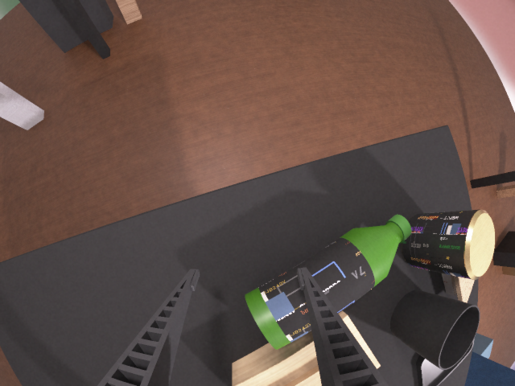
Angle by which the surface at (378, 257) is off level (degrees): 9
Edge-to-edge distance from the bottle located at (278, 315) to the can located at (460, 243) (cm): 1.9
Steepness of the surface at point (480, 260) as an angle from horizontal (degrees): 0
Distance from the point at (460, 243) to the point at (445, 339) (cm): 10.2
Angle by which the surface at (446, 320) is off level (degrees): 89
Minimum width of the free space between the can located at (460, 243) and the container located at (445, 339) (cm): 3.2
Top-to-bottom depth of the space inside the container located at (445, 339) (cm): 9.5
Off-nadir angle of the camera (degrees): 8
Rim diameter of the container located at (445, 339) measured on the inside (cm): 7.9
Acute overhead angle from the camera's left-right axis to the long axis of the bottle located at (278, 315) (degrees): 29
